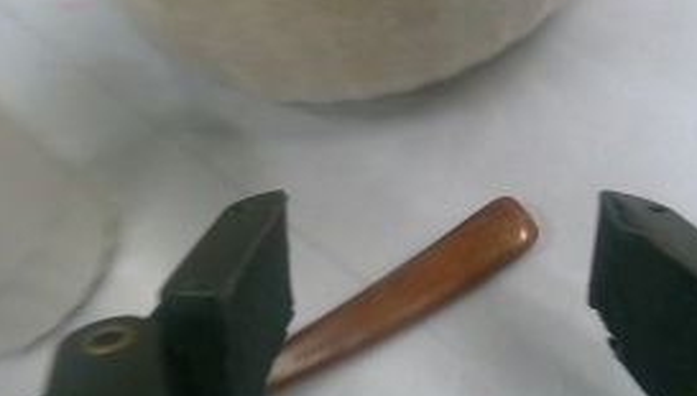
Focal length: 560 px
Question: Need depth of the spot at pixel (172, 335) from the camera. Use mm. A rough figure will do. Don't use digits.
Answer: Seventy-two millimetres

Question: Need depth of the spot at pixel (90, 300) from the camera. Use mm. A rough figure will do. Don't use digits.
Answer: One hundred sixty-eight millimetres

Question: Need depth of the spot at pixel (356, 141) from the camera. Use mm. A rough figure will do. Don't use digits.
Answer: One hundred seventy-two millimetres

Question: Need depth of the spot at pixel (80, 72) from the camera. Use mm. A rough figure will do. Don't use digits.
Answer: Two hundred twenty-three millimetres

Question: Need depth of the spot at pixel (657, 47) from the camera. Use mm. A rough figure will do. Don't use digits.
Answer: One hundred sixty millimetres

